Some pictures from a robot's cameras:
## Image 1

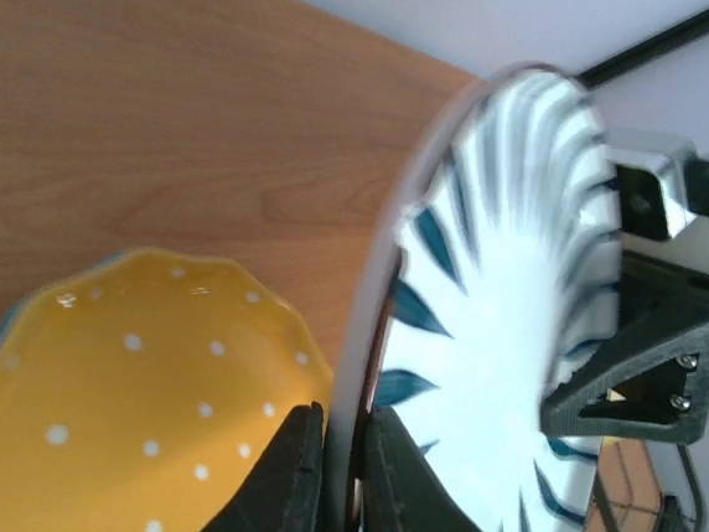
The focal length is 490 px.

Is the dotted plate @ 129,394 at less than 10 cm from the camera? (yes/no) No.
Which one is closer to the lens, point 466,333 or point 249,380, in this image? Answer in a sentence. That's point 466,333.
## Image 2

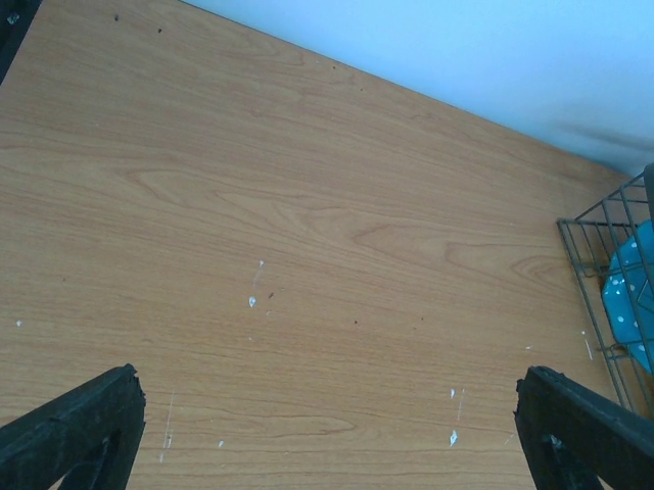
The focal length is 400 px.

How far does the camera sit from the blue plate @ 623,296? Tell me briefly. 47.2 cm, roughly.
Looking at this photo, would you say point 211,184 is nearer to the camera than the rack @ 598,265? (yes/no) Yes.
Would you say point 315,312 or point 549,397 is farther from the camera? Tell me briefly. point 315,312
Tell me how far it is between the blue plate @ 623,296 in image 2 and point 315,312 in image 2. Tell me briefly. Straight line: 38.6 cm.
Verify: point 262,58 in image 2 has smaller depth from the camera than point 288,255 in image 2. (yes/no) No.
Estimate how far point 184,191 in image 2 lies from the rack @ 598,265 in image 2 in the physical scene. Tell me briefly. roughly 50.6 cm
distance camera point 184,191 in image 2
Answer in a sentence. It's roughly 33.7 cm from the lens.
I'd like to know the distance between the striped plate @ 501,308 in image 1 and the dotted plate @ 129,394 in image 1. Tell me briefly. About 17.8 cm.
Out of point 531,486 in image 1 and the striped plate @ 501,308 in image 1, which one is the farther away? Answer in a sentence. Point 531,486 in image 1 is further away.
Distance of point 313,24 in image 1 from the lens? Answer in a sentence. The depth is 43.8 cm.
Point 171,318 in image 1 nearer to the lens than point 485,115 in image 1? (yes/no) No.
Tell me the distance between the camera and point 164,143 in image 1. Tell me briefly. 28.9 cm from the camera.
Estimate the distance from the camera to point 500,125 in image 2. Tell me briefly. 52.9 cm from the camera.
